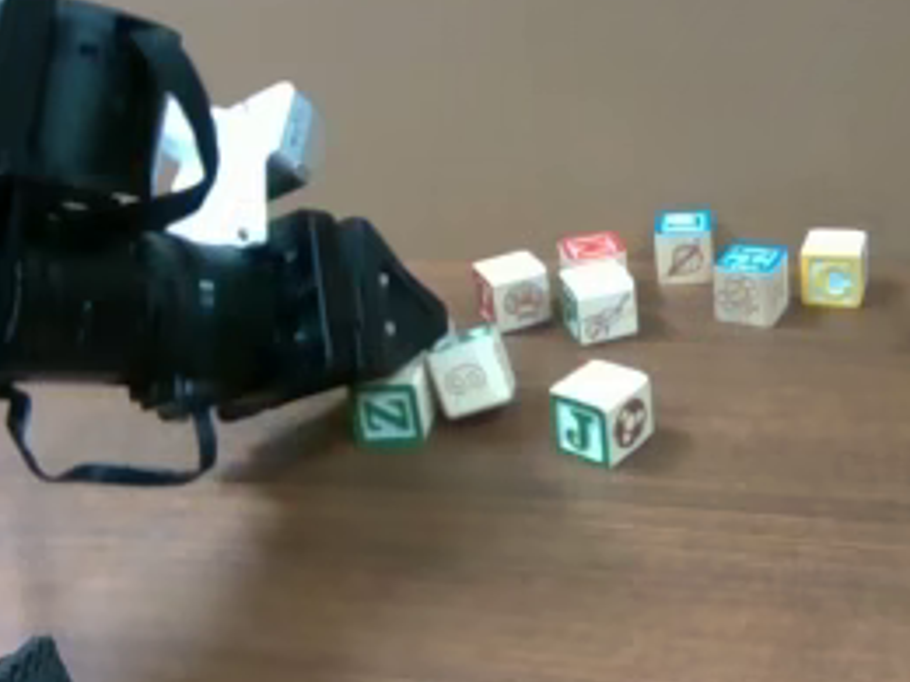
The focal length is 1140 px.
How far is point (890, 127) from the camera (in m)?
0.595
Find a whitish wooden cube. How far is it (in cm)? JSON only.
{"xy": [600, 400], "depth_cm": 45.7}
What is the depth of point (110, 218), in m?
0.368
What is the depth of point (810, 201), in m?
0.623
